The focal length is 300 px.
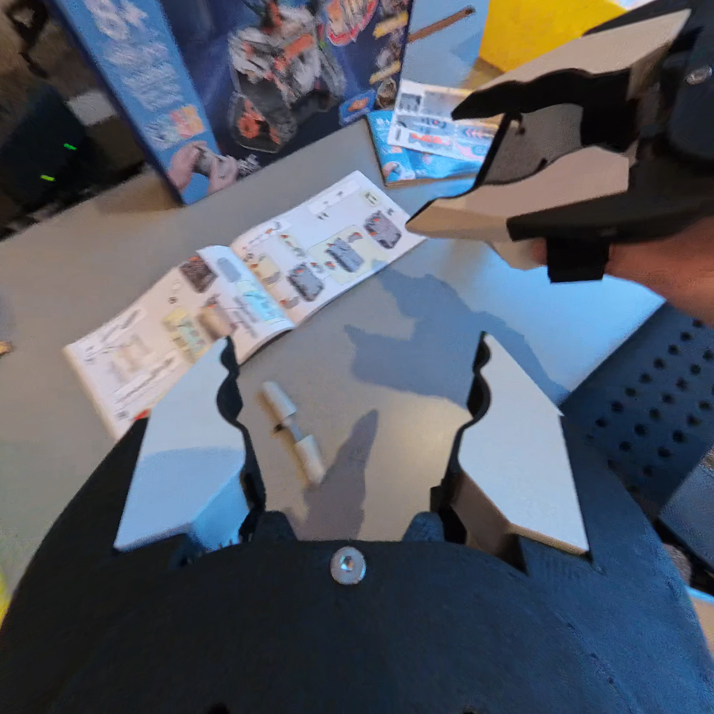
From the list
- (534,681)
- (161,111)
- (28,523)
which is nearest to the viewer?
(534,681)

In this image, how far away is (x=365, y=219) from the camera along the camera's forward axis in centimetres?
34.2

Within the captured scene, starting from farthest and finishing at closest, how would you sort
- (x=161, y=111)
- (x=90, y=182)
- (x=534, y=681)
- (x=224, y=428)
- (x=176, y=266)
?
(x=90, y=182)
(x=176, y=266)
(x=161, y=111)
(x=224, y=428)
(x=534, y=681)

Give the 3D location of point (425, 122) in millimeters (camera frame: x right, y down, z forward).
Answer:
(90, -310, 396)

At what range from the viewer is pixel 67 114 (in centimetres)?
35.1

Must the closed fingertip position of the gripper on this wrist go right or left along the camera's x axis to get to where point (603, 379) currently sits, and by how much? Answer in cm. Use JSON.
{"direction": "right", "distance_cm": 22.4}

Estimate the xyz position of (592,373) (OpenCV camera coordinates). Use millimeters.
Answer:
(224, 15, 285)

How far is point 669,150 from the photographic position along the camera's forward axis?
0.106 m

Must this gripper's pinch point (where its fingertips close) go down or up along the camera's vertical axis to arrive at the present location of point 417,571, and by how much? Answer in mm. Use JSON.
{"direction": "down", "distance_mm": 50}

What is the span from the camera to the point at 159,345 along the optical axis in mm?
284

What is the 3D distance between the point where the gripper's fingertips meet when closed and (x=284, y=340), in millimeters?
157

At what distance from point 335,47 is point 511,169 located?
0.718 ft

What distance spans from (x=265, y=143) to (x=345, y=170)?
9.5cm

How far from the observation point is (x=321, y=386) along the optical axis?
10.98 inches

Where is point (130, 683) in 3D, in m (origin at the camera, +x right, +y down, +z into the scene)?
(-0.030, 0.043, 0.039)

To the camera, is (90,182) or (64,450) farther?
(90,182)

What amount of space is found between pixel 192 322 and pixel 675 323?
1.506 ft

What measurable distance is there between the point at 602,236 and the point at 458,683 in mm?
144

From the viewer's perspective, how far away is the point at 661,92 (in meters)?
0.121

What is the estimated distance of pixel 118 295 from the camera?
30.6 cm

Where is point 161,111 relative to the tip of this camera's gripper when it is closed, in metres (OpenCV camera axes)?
(-0.171, -0.202, 0.110)

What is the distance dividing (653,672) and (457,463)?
3.9 centimetres

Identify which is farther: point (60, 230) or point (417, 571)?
point (60, 230)

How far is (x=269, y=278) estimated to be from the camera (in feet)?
1.014

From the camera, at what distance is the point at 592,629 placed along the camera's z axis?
0.151 ft

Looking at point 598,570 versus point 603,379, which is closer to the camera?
point 598,570

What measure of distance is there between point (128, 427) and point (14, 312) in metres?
0.179
